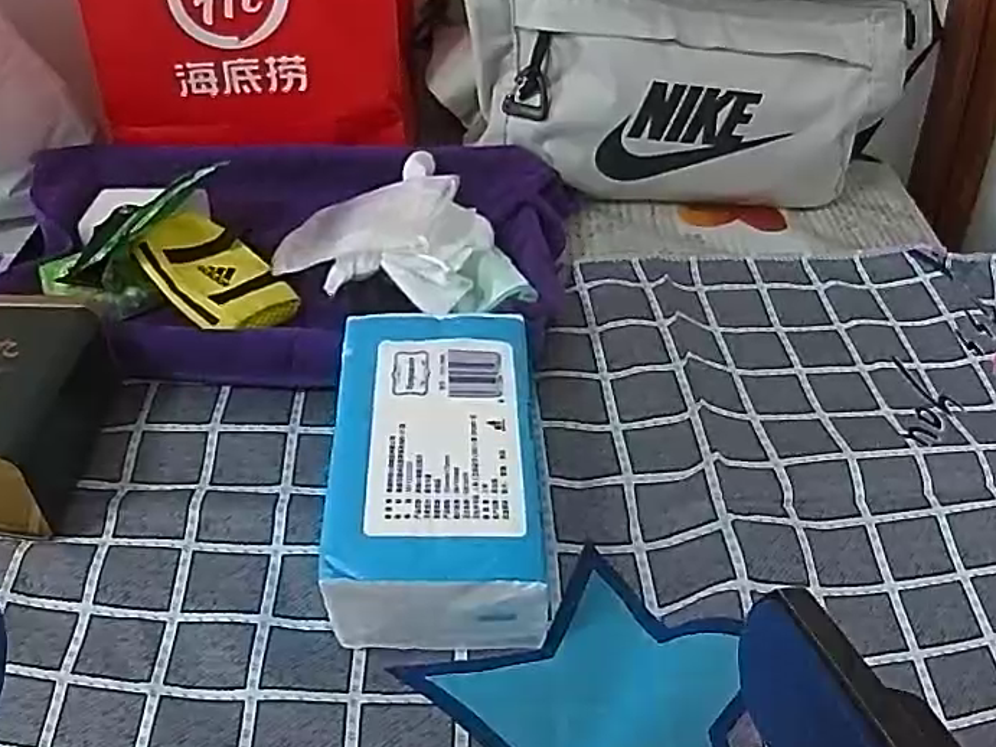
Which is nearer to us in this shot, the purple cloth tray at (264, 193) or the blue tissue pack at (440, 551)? the blue tissue pack
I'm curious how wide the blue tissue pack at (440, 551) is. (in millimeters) 90 millimeters
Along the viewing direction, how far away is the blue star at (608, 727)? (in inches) 12.7 inches
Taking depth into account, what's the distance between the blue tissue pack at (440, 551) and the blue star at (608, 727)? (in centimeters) 10.1 centimeters
